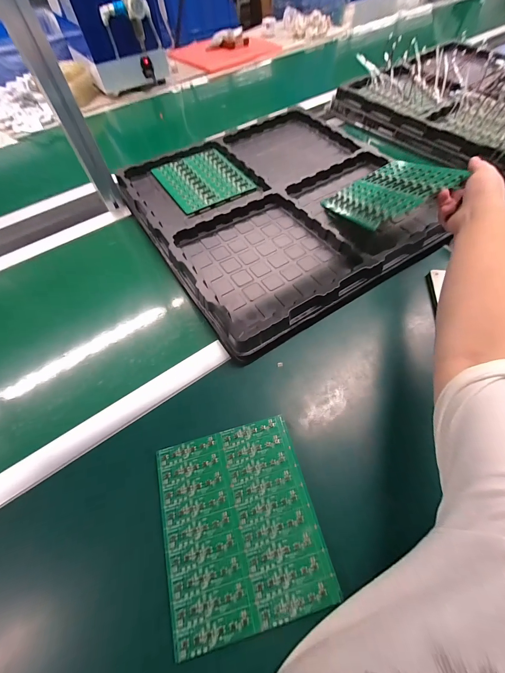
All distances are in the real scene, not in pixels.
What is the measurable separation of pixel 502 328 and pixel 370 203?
334 millimetres

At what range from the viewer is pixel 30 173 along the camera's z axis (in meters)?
1.17

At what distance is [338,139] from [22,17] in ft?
2.03

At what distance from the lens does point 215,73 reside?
3.433 ft

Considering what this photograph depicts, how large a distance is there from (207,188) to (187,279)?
26.3cm

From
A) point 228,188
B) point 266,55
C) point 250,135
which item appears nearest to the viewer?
point 228,188

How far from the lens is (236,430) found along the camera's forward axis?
0.37 meters

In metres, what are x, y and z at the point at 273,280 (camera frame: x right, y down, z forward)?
(0.037, -0.098, 0.476)

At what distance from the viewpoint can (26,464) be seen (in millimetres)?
368

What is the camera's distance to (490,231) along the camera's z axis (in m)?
0.32

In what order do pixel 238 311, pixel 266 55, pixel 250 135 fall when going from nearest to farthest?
1. pixel 238 311
2. pixel 250 135
3. pixel 266 55

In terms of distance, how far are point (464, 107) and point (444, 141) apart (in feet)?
0.35

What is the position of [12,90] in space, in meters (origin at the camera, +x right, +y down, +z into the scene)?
(-0.753, -0.772, 0.860)

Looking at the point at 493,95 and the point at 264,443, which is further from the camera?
the point at 493,95

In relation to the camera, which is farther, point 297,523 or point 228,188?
point 228,188

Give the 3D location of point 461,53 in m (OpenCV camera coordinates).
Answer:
(0.568, -0.771, 0.748)

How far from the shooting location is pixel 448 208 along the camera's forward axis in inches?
16.74

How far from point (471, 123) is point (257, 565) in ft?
3.25

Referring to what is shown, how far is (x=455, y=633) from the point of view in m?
0.16

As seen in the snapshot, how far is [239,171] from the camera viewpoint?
0.64 metres

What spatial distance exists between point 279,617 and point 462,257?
0.45 m

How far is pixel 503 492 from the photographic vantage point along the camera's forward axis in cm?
17.8

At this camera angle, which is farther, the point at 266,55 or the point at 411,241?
the point at 266,55
